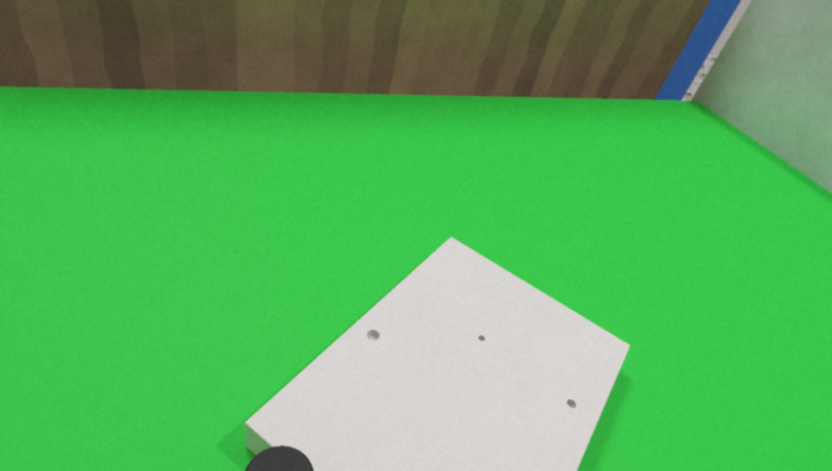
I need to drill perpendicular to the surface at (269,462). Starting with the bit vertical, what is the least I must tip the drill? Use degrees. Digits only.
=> 0
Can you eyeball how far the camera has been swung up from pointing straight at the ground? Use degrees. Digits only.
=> 50
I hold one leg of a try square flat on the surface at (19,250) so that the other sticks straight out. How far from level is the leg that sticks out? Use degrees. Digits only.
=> 90
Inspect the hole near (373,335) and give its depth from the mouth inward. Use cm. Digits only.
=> 0.5
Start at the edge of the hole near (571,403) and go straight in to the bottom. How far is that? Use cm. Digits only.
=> 0.4
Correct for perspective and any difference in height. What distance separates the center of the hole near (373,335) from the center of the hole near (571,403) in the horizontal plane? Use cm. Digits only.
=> 13.2
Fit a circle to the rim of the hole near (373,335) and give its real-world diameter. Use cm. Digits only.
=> 0.9
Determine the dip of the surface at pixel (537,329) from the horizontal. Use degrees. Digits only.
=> 0
